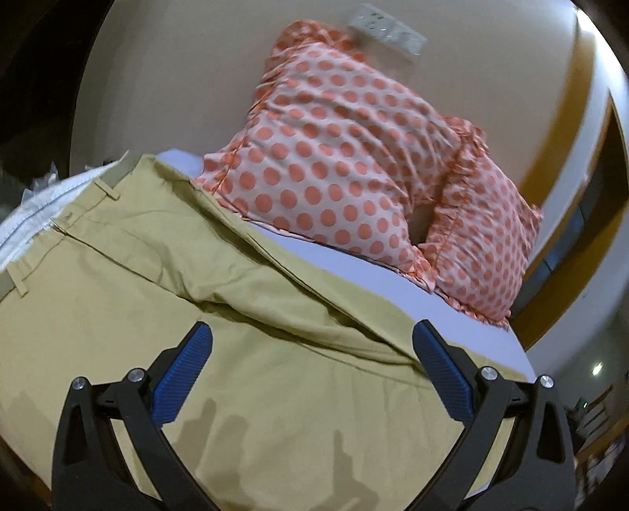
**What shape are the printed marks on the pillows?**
Round dots

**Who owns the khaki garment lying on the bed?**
The photo doesn't show who owns it, so I can't tell.

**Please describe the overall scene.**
A khaki garment with belt loops is spread out on a bed with a pale sheet, and two ruffled pillows with a polka-dot print sit behind it. Two black gripper fingers with blue pads reach in from the bottom of the view. A plain light-coloured wall with a white outlet plate is in the background, with curved wood-toned trim on the right.

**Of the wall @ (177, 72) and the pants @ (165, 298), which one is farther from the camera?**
The wall.

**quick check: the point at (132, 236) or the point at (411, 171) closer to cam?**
The point at (132, 236).

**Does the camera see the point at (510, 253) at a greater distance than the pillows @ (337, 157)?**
Yes.

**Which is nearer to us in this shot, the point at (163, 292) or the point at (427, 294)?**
The point at (163, 292).

